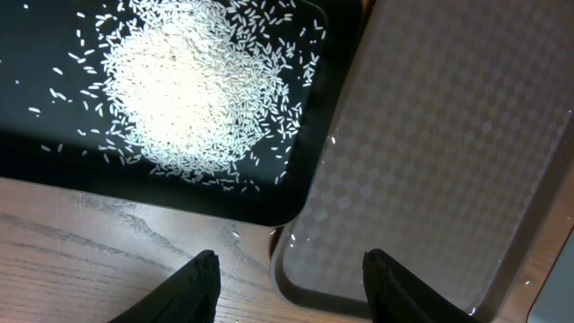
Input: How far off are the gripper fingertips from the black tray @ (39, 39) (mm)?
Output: 222
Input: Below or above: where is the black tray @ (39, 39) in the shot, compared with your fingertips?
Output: above
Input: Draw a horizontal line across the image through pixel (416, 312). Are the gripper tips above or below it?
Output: above
